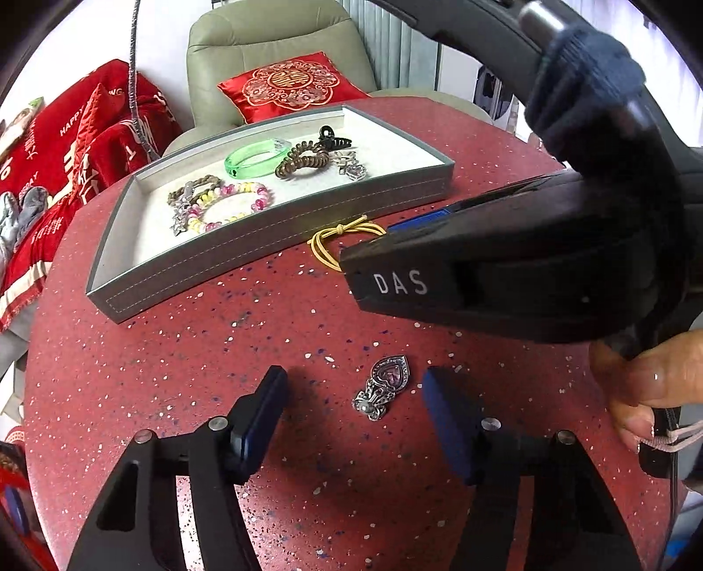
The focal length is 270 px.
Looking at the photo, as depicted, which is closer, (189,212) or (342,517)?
(342,517)

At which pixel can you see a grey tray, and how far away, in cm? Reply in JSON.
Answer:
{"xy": [264, 245], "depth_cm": 16.5}

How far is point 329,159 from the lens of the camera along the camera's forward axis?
24.2 centimetres

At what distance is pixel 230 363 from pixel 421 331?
0.103 m

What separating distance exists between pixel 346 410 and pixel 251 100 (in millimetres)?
874

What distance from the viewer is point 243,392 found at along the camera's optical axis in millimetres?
121

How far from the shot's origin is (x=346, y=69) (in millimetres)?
828

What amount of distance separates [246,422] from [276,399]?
0.023m

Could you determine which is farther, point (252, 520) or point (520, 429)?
point (520, 429)

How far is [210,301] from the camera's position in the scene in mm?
153

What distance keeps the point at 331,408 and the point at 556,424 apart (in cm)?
12.2

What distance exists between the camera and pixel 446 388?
0.308ft

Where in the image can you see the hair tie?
(334, 242)

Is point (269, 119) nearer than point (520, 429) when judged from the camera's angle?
No

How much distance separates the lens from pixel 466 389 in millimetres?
122

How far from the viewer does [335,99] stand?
2.133 feet

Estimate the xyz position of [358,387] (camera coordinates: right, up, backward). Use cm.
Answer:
(0.2, -4.1, -12.4)

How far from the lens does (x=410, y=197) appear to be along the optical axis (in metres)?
0.193

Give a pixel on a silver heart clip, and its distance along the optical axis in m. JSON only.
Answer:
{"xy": [383, 388], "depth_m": 0.119}

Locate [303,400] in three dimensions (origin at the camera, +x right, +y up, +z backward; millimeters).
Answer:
(-24, -47, -120)
